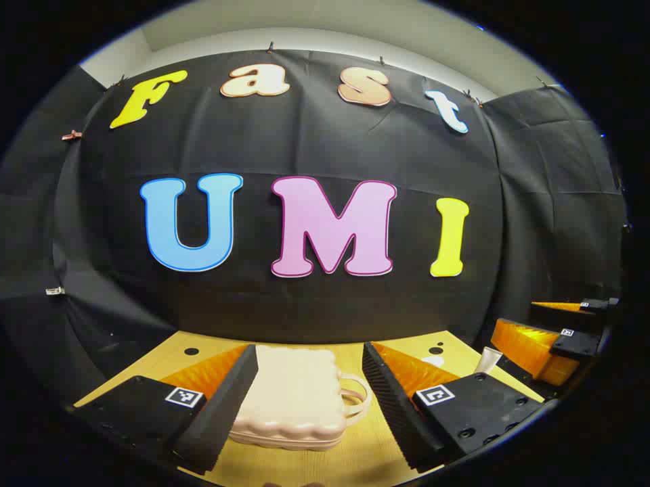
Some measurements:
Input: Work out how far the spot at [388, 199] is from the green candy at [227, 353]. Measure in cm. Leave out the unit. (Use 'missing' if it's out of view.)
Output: missing
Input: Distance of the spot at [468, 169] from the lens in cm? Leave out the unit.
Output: 68.9
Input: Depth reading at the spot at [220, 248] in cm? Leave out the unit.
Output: 56.1
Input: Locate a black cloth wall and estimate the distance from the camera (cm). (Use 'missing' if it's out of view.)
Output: [309, 148], 60.3 cm
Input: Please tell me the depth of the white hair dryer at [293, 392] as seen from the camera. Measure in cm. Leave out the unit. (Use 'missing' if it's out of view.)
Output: missing
